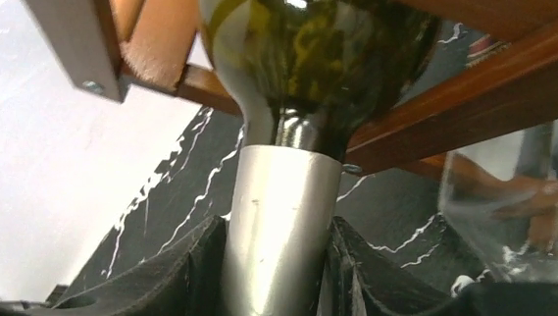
### Which of pixel (x=122, y=133) and pixel (x=230, y=268) is the camera farther from?
Pixel (x=122, y=133).

### What depth does the camera see pixel (x=481, y=105) at?
9.6cm.

### From where this photo was taken, how far away is pixel (x=272, y=302)?
10.3cm.

### Judge whether pixel (x=261, y=73) lies more than 20cm away from the camera. Return a boolean.
False

### Give me the depth of pixel (x=30, y=159).
34.7cm.

### What distance is pixel (x=43, y=180) from the camera at?
36.3cm.

